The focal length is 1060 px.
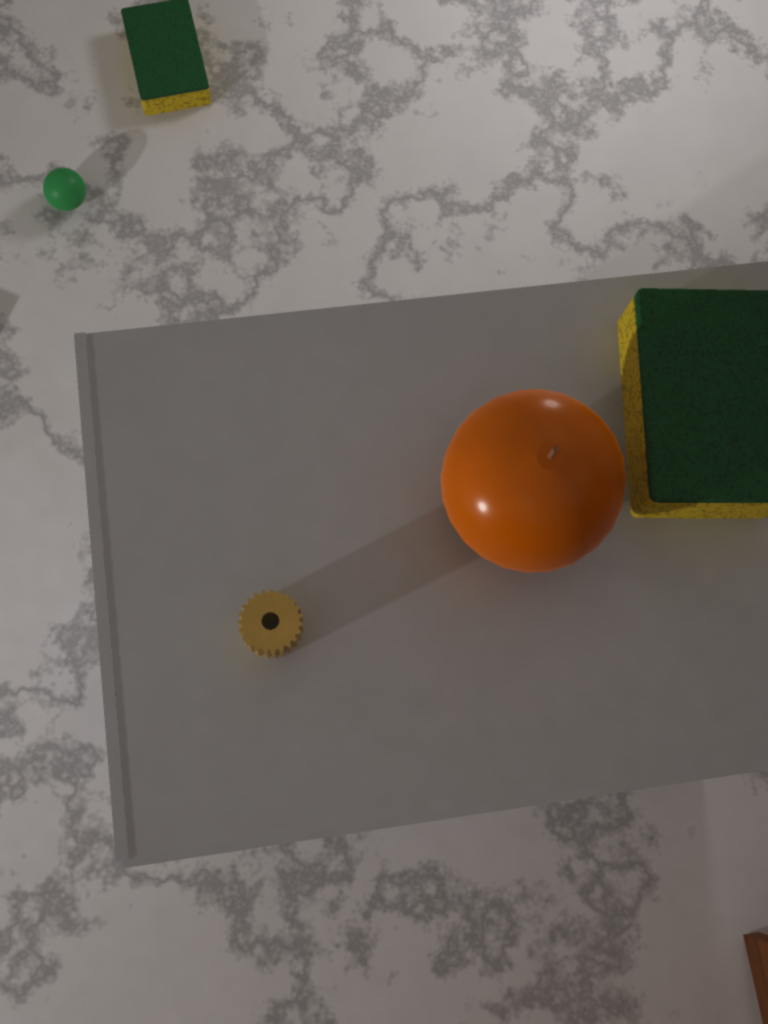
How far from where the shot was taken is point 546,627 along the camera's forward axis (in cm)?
50.1

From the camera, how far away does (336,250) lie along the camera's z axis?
1037mm

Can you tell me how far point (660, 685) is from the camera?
0.498 m

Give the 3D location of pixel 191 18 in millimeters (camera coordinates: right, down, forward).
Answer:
(-192, -491, 1055)

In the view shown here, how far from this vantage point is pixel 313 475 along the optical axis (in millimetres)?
512

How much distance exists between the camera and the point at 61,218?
3.371 feet

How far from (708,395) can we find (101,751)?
0.627m

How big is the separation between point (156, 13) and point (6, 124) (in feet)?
0.608

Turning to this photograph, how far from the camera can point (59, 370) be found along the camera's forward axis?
990 mm

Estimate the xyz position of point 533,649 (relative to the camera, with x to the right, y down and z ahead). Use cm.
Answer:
(7.0, 6.5, 49.8)

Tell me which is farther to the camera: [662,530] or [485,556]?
[662,530]

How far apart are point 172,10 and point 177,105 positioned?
0.313 ft

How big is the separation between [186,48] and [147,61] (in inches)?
1.60

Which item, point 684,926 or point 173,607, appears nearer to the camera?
point 173,607

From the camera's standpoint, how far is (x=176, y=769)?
475 millimetres

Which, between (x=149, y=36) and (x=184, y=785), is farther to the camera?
(x=149, y=36)

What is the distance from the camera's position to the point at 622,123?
1.092 m
